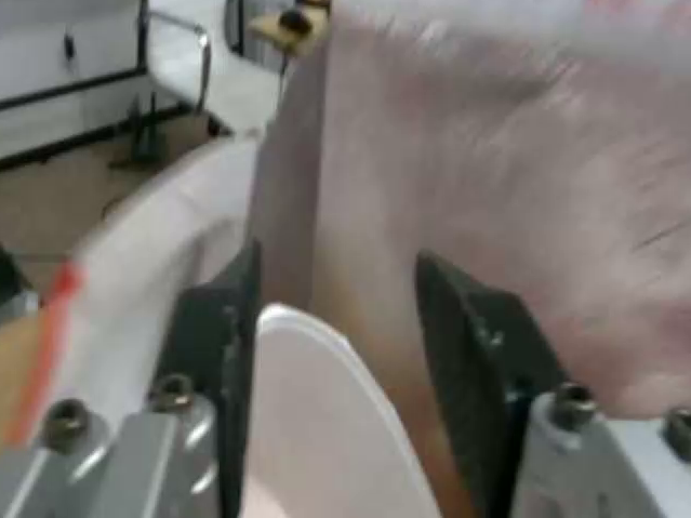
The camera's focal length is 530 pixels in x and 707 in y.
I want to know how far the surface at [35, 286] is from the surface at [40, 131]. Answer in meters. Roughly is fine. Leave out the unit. 0.94
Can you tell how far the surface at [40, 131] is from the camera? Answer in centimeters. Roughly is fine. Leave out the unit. 261
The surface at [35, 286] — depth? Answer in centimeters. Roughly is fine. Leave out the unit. 196
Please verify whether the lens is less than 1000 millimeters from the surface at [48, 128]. No
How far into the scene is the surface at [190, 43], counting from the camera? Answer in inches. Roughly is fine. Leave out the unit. 83
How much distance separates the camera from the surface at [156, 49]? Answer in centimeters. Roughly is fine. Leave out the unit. 209
